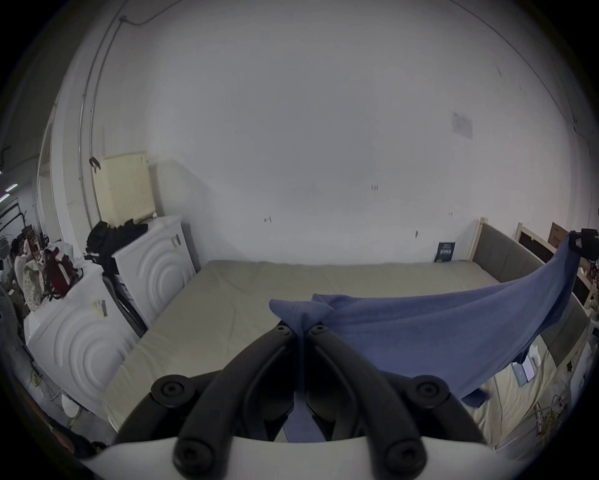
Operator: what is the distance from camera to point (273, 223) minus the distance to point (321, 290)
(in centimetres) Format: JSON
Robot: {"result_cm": 23}
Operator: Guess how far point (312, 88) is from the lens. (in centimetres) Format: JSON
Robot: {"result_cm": 74}
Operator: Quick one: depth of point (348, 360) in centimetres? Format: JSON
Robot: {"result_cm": 6}
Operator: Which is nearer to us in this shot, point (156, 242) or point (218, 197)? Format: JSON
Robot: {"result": "point (156, 242)"}
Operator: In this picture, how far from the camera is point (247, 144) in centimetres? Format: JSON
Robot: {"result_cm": 90}
